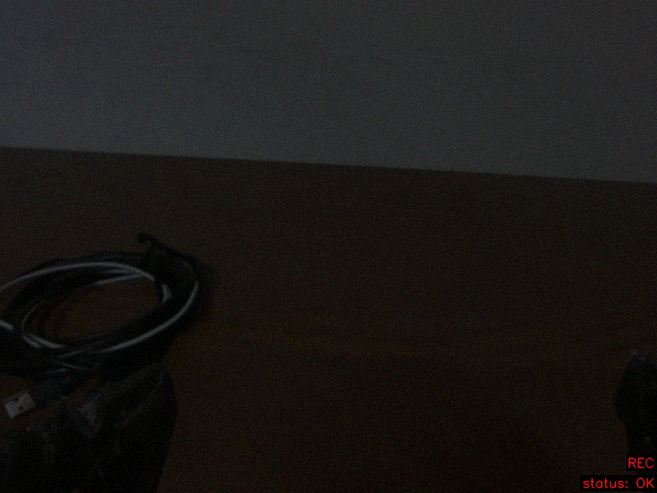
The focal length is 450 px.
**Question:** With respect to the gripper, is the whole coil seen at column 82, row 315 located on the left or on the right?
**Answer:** left

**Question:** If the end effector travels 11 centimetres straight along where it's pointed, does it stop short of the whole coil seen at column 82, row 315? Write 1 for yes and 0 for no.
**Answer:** 1

